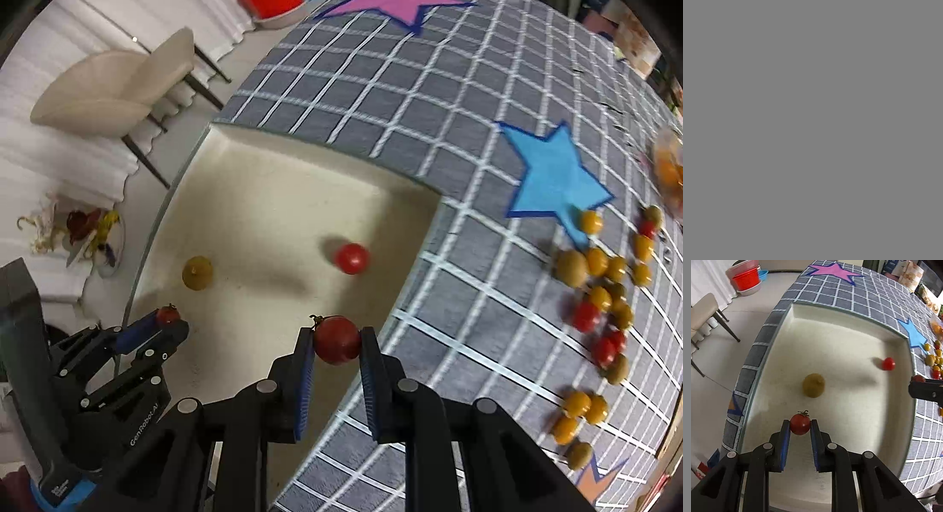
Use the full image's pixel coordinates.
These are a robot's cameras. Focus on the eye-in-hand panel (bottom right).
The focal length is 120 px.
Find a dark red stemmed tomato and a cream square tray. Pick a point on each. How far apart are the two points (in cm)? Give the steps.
Dark red stemmed tomato: pixel (800, 424), depth ≈ 11.0 cm
Cream square tray: pixel (838, 341), depth ≈ 16.4 cm
Offset in the image plane ≈ 12.3 cm
Depth offset = 16.4 - 11.0 = 5.4 cm
Total distance = √(offset in the image plane² + depth offset²) = √(12.3² + 5.4²) = 13.4 cm
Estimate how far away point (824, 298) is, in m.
0.19
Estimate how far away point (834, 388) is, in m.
0.15
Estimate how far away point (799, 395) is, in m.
0.15
